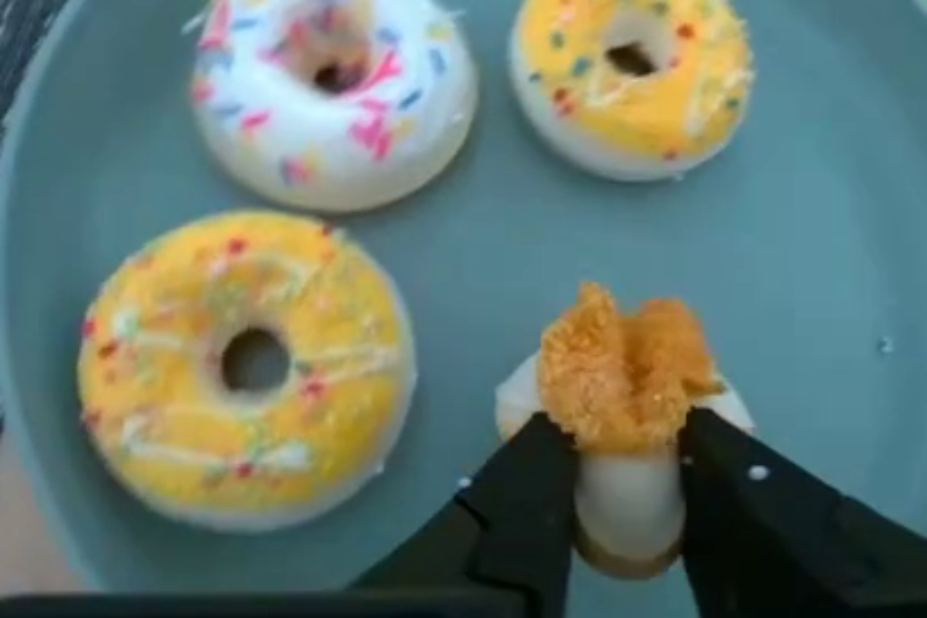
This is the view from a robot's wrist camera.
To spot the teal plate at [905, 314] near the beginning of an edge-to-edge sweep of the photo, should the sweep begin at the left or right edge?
right
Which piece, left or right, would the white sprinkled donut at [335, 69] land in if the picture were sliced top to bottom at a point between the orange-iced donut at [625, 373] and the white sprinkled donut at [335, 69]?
left
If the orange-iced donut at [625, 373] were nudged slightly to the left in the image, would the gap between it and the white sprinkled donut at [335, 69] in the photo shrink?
yes
